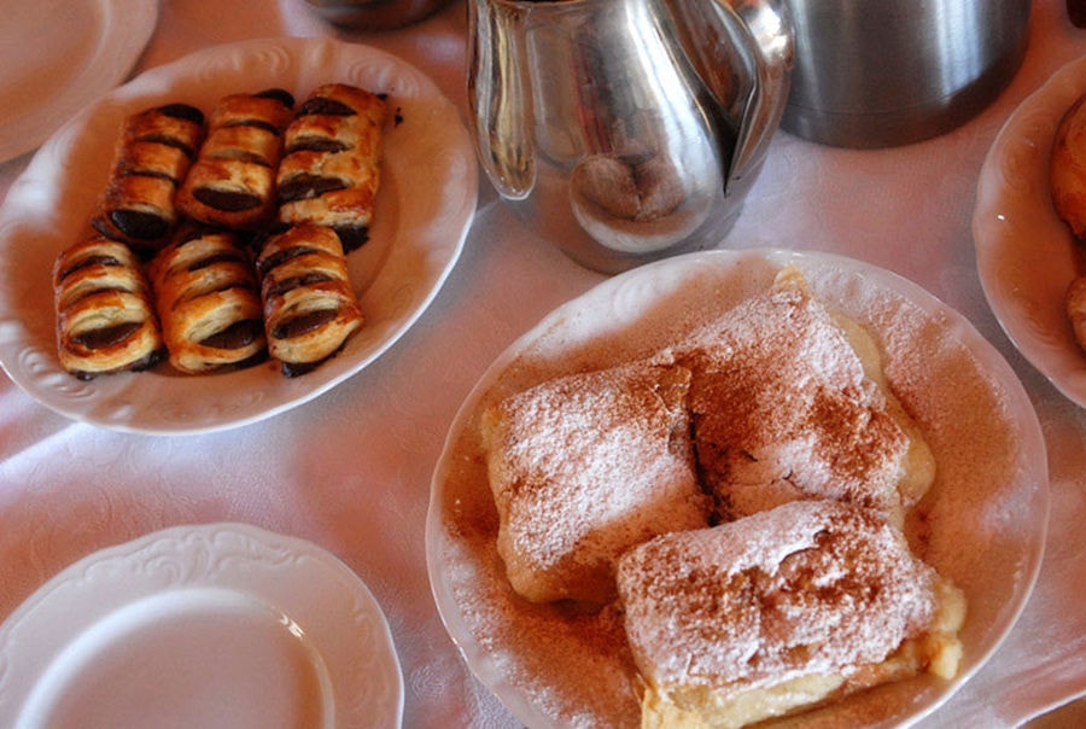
Question: depth from camera for the baked pastry on far plate @ <333, 162>
(A) 1139 mm
(B) 1971 mm
(C) 381 mm
(D) 658 mm
Answer: (D) 658 mm

Question: Depth-wise, how much farther is the spot at pixel <63, 226> than the spot at pixel <749, 424>?
(A) 95 mm
(B) 191 mm
(C) 134 mm
(D) 270 mm
Answer: (B) 191 mm

Question: From this vantage point, how far off is the dusted pastry slice @ <800, 408>?
(A) 502 mm
(B) 278 mm
(C) 153 mm
Answer: (A) 502 mm

Question: What's the distance to the spot at pixel <198, 214> from the camera position?
(A) 2924 mm
(B) 1400 mm
(C) 670 mm
(D) 6108 mm
Answer: (C) 670 mm

